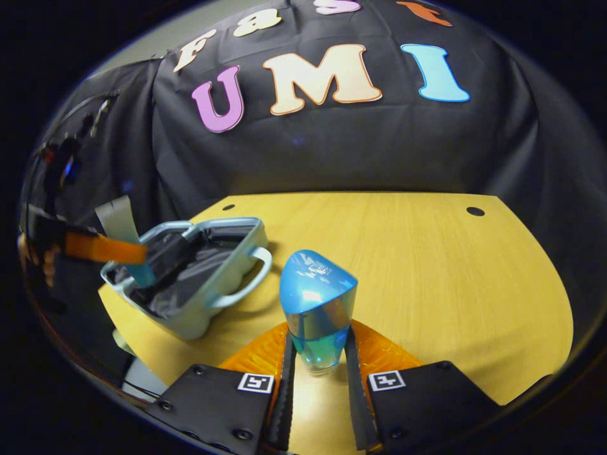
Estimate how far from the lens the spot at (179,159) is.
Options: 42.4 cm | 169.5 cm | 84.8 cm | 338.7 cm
84.8 cm
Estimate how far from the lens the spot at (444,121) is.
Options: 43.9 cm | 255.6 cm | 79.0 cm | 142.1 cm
43.9 cm
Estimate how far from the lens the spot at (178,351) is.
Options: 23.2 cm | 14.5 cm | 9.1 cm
23.2 cm
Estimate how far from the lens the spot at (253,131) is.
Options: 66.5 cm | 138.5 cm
66.5 cm
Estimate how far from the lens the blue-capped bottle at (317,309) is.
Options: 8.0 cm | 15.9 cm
8.0 cm
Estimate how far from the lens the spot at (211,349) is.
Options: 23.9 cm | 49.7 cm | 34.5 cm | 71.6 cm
23.9 cm
